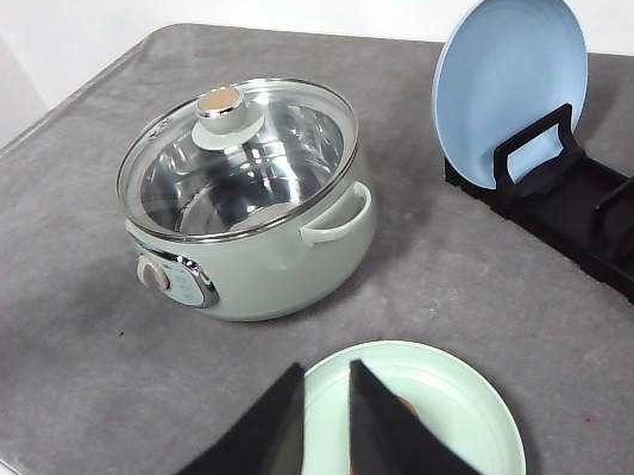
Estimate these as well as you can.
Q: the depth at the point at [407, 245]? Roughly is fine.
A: Looks like 58 centimetres.
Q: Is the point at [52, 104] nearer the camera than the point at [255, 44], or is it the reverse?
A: The point at [255, 44] is in front.
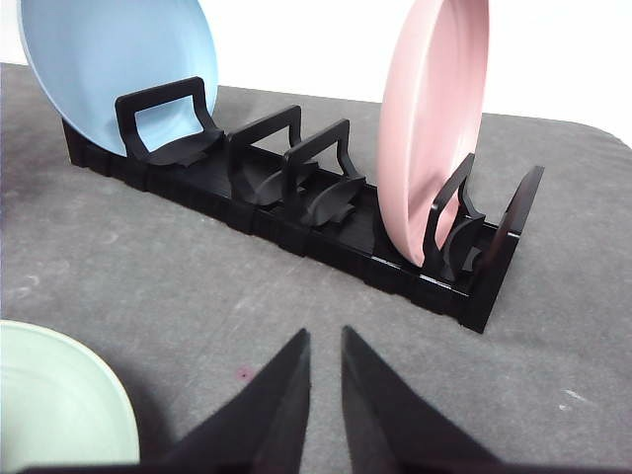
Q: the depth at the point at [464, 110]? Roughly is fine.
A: Looks like 39 centimetres.
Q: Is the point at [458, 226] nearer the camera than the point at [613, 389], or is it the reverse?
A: The point at [613, 389] is in front.
